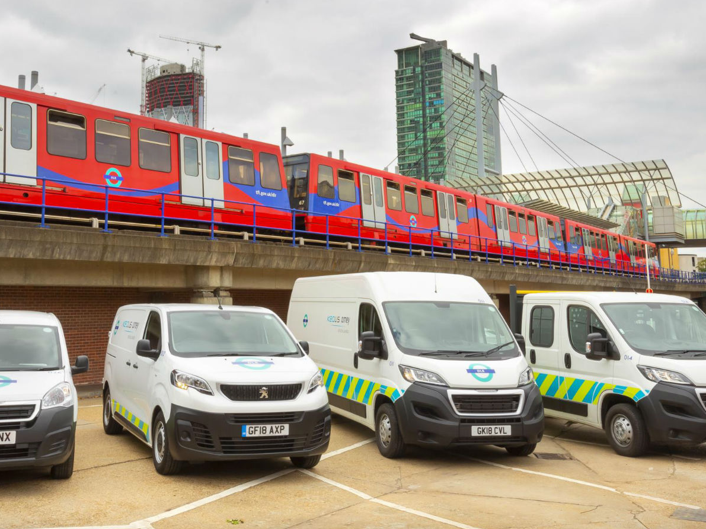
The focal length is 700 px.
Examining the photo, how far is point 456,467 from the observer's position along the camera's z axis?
8.44 metres

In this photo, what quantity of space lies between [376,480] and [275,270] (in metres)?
11.1

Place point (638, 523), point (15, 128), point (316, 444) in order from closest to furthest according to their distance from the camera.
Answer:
point (638, 523)
point (316, 444)
point (15, 128)

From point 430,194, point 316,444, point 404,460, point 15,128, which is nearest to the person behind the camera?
point 316,444

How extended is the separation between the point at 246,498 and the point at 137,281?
31.0 feet

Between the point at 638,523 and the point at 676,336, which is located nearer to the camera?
the point at 638,523

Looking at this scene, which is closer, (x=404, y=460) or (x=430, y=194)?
(x=404, y=460)

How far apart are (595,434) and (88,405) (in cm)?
871

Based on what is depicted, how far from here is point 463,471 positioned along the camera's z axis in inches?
325

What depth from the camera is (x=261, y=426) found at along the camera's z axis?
276 inches

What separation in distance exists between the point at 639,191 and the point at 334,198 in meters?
56.0

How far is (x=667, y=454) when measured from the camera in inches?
379

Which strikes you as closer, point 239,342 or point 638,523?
point 638,523

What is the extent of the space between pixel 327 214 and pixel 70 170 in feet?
26.7

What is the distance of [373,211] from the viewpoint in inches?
894

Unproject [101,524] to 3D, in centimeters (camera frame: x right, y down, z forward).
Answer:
(-205, 211, 560)

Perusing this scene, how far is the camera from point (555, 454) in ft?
31.3

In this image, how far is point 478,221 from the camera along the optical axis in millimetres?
29556

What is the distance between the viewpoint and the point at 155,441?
24.5ft

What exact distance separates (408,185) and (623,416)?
16.1 m

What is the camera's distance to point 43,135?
13905 millimetres

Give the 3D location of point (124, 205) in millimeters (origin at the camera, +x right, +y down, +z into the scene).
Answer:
(-5083, -1306, 15243)

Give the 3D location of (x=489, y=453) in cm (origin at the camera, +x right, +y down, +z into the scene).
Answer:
(179, 250, 945)
